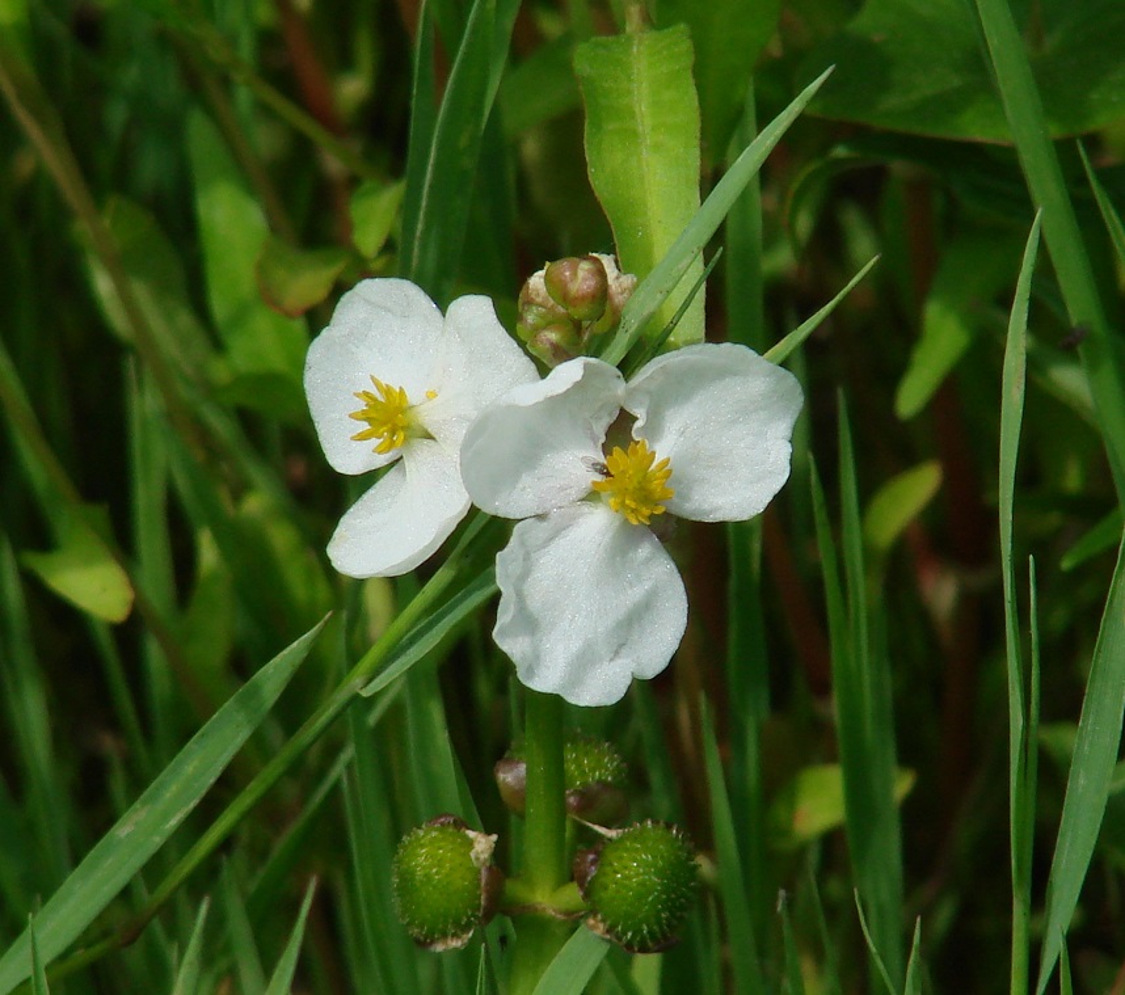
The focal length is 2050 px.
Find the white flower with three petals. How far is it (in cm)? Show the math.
Position in the image: (611, 501)
Edge pixels: (514, 661), (724, 344)
Size in the image = √((724 − 514)² + (661 − 344)²) = 380 px
Physical size ≈ 3.4 cm
Depth = focal length × physical size ÷ size in the image = 2050 × 3.4 ÷ 380 = 18.3 cm
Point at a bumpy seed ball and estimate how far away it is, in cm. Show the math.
Position in the image: (639, 885)
Edge pixels: (620, 944), (660, 822)
Size in the image = √((660 − 620)² + (944 − 822)²) = 128 px
Physical size ≈ 1.2 cm
Depth = focal length × physical size ÷ size in the image = 2050 × 1.2 ÷ 128 = 19.2 cm
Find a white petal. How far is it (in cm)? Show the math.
Position in the image: (588, 604)
Edge pixels: (546, 515), (627, 688)
Size in the image = √((627 − 546)² + (688 − 515)²) = 191 px
Physical size ≈ 1.7 cm
Depth = focal length × physical size ÷ size in the image = 2050 × 1.7 ÷ 191 = 18.2 cm
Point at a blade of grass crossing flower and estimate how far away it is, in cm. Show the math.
Position in the image: (702, 228)
Edge pixels: (605, 359), (828, 71)
Size in the image = √((828 − 605)² + (359 − 71)²) = 364 px
Physical size ≈ 3.4 cm
Depth = focal length × physical size ÷ size in the image = 2050 × 3.4 ÷ 364 = 19.1 cm
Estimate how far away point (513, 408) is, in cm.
17.7
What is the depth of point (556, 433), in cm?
18.2
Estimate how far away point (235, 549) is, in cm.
26.8
